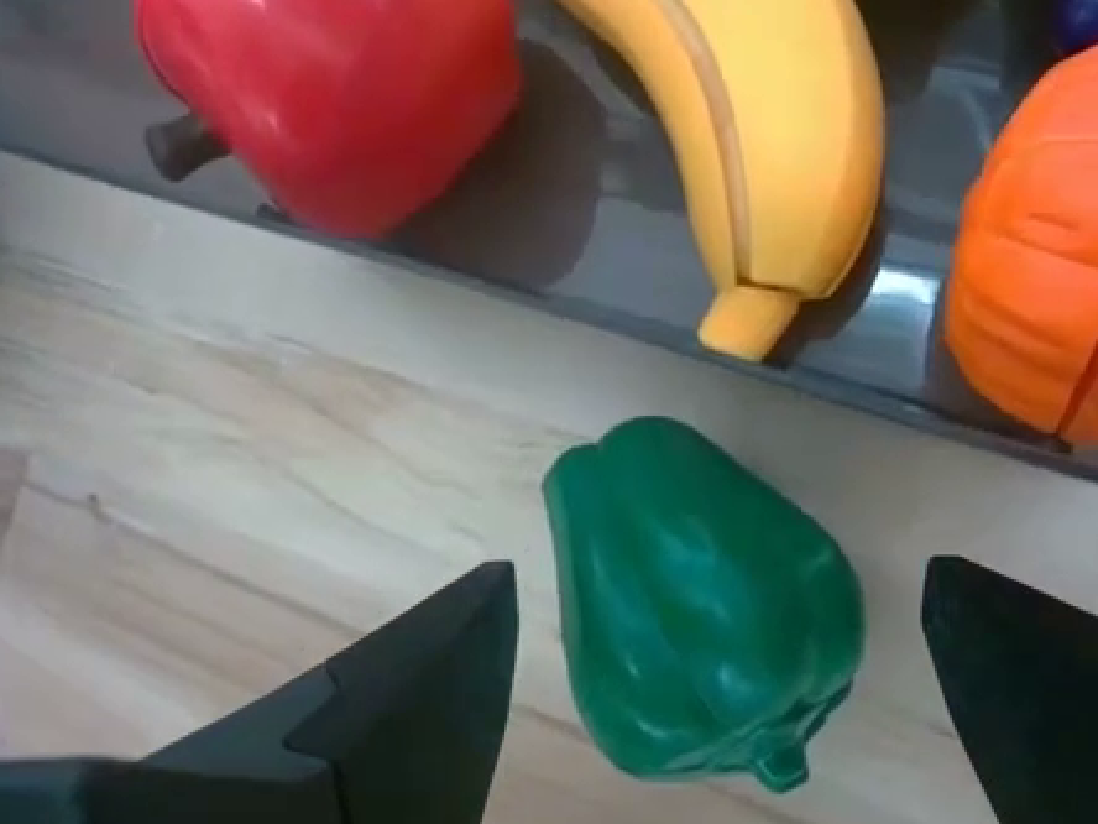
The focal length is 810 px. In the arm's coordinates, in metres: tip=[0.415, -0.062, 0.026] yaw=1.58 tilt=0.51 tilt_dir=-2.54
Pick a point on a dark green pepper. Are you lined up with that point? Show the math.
Dark green pepper: pixel (710, 595)
Spot straight below the gripper: (723, 587)
Offset right in the image ≈ -0.001 m
Offset up in the image ≈ 0.000 m
Image right, in the arm's axes = (cos(yaw), sin(yaw)) = (cos(1.58), sin(1.58)) = (-0.009, 1.000)
Image up, in the arm's axes = (-sin(yaw), cos(yaw)) = (-1.000, -0.009)
Move = offset right · image right + offset up · image up = -0.001 · (-0.009, 1.000) + 0.000 · (-1.000, -0.009) = (0.000, -0.001) m
Goal = tip + move = (0.415, -0.062) + (0.000, -0.001) = (0.415, -0.063) m
Distance to move = √(0.000² + (-0.001)²) = 0.001 m
Lined up (within 0.02 m)? 0.001 < 0.02, so yes
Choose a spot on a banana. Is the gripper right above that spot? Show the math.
Banana: pixel (755, 70)
Spot straight below the gripper: (723, 587)
Offset right in the image ≈ 0.005 m
Offset up in the image ≈ 0.072 m
Image right, in the arm's axes = (cos(yaw), sin(yaw)) = (cos(1.58), sin(1.58)) = (-0.009, 1.000)
Image up, in the arm's axes = (-sin(yaw), cos(yaw)) = (-1.000, -0.009)
Move = offset right · image right + offset up · image up = 0.005 · (-0.009, 1.000) + 0.072 · (-1.000, -0.009) = (-0.072, 0.004) m
Goal = tip + move = (0.415, -0.062) + (-0.072, 0.004) = (0.343, -0.058) m
Distance to move = √((-0.072)² + 0.004²) = 0.072 m
Lined up (within 0.02 m)? 0.072 ≥ 0.02, so no
